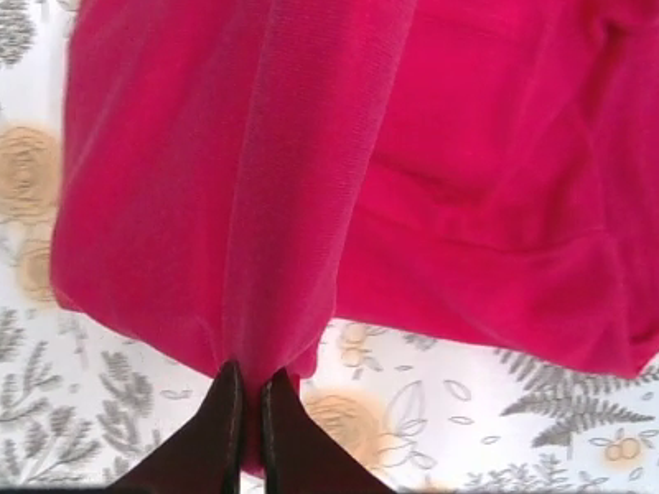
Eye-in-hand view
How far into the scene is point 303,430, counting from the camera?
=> 3.9 inches
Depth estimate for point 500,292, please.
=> 9.9 inches
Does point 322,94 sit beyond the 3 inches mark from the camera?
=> Yes
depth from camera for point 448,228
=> 10.0 inches
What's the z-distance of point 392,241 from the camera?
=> 9.9 inches
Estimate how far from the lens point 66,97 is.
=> 9.9 inches
